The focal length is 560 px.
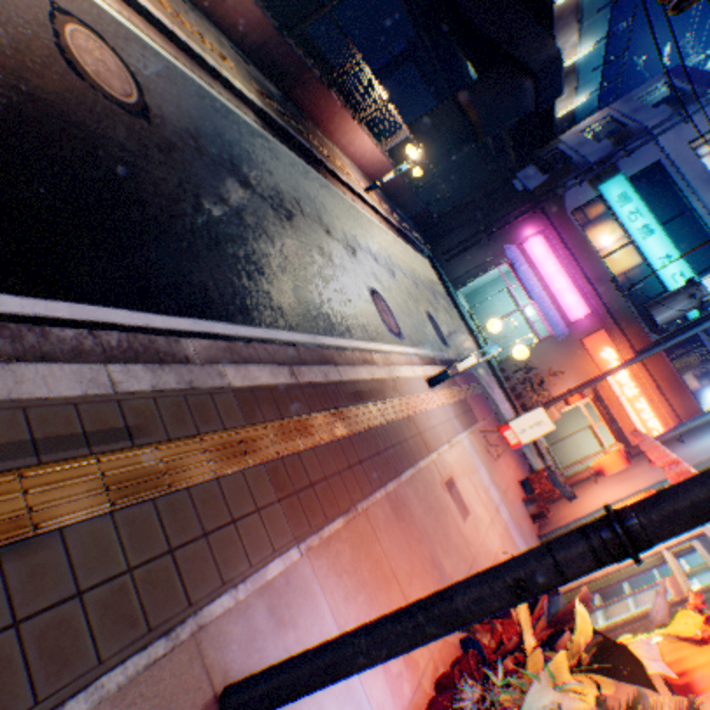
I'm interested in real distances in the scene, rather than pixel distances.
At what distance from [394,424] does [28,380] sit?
602 cm

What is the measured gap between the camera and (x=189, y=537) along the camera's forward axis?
12.4 feet

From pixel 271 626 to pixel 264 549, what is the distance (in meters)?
0.52

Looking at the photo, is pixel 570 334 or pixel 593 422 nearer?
pixel 570 334

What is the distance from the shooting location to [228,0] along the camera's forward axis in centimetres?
1084

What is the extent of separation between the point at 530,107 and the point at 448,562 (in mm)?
23740

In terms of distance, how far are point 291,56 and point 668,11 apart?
1229 cm

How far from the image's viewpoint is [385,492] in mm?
7043

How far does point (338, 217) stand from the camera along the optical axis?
1371 cm

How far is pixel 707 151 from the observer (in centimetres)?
2492

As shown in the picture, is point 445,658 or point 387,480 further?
point 387,480

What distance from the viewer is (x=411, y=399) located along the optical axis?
10272 millimetres

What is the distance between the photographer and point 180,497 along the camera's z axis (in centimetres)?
388

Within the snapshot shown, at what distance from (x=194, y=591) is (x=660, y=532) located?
103 inches

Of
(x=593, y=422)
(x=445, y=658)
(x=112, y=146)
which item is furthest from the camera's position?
(x=593, y=422)

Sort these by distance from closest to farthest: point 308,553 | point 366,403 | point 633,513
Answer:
point 633,513 → point 308,553 → point 366,403

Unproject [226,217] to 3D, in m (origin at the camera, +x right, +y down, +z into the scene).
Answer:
(-1.73, -1.89, 7.42)

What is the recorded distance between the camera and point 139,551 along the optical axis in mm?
3380

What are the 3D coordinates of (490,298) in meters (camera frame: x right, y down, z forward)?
(7.61, -3.32, 31.01)

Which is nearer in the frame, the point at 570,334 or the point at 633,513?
the point at 633,513

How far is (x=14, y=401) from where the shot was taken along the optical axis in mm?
3091

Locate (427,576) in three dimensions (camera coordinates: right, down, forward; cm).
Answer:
(86, 253, 692)

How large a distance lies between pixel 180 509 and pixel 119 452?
570 mm
